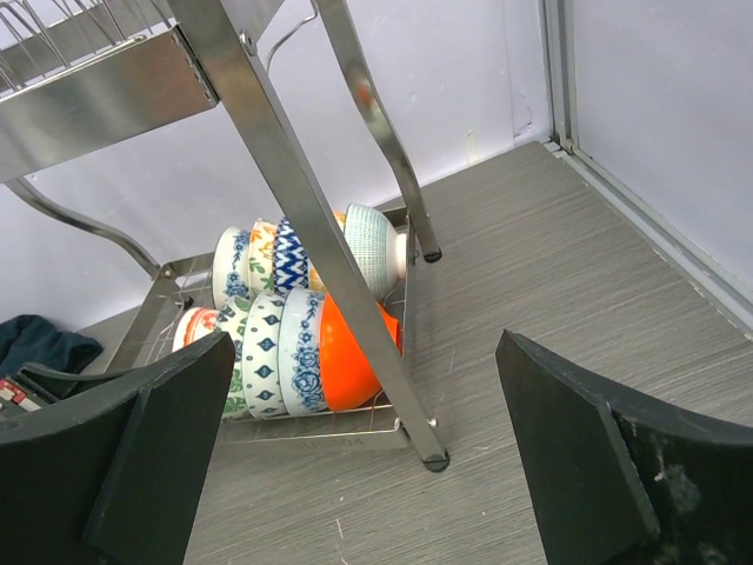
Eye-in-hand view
Q: Side offset from my fingertips to the plain orange bowl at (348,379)?
A: Just about 15mm to the left.
Q: Would moving the gripper 200mm in its pointing direction leave it still before the plain orange bowl? Yes or no?
A: no
